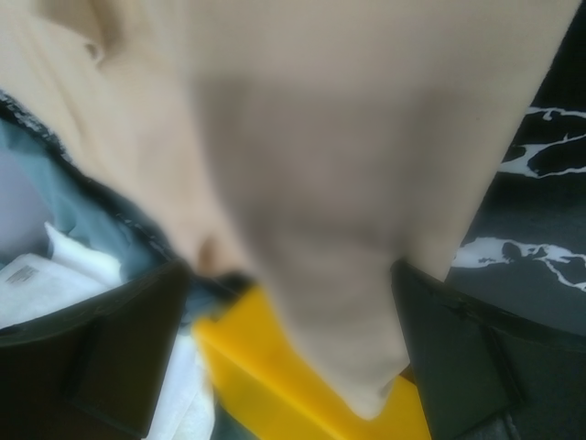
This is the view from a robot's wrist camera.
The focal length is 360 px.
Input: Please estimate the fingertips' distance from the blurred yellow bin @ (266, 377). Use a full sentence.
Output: The Euclidean distance from the gripper fingertips to the blurred yellow bin @ (266, 377) is 4.5 inches.
